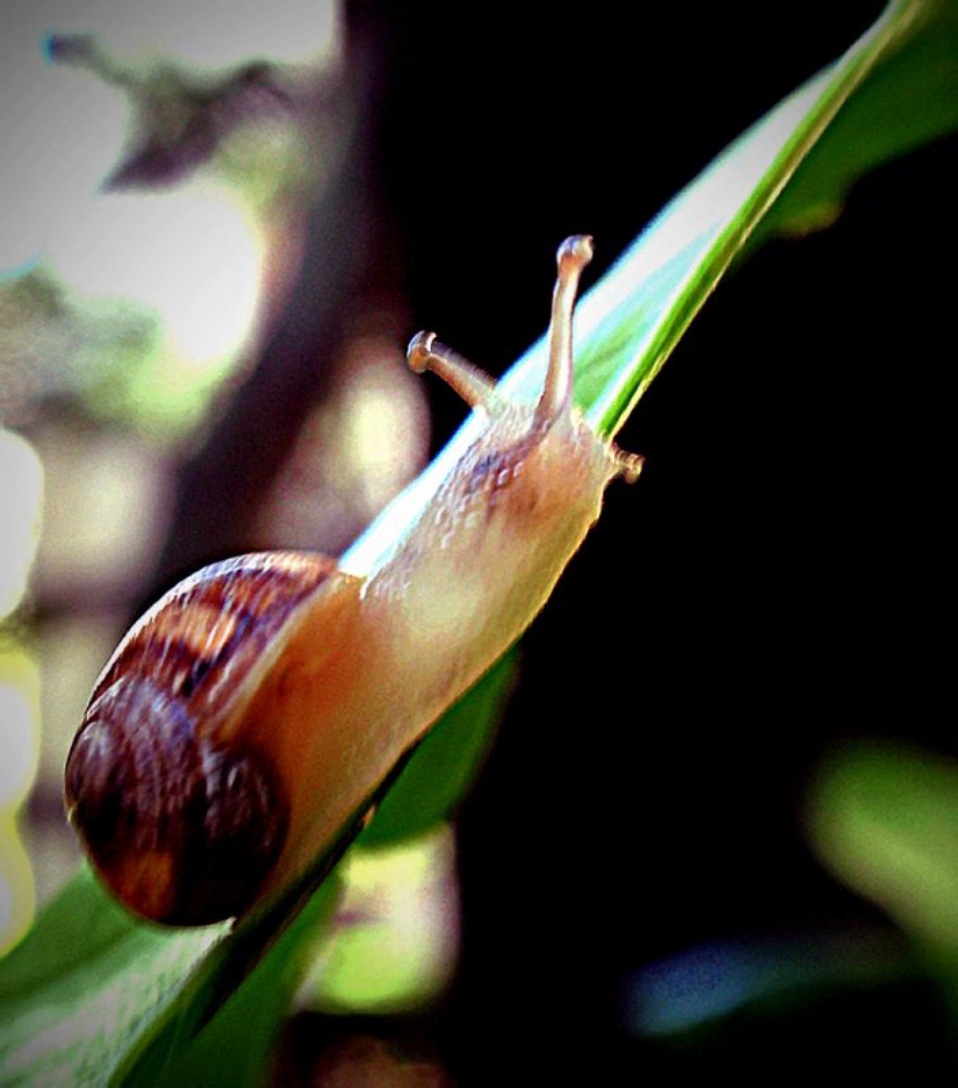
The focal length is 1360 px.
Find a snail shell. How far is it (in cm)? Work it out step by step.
Pixel: (190, 743)
Opposite edges: (144, 914), (242, 558)
Apparent span = √((242 − 144)² + (914 − 558)²) = 369 px
Actual span ≈ 2.1 cm
Distance from the camera = focal length × actual span ÷ apparent span = 1360 × 2.1 ÷ 369 = 7.7 cm
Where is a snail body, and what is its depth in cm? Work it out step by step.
Pixel: (326, 660)
Opposite edges: (103, 877), (587, 257)
Apparent span = √((587 − 103)² + (877 − 257)²) = 787 px
Actual span ≈ 4.8 cm
Distance from the camera = focal length × actual span ÷ apparent span = 1360 × 4.8 ÷ 787 = 8.3 cm
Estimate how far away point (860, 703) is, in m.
0.10
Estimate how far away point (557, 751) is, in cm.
11.3
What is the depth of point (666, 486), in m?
0.11
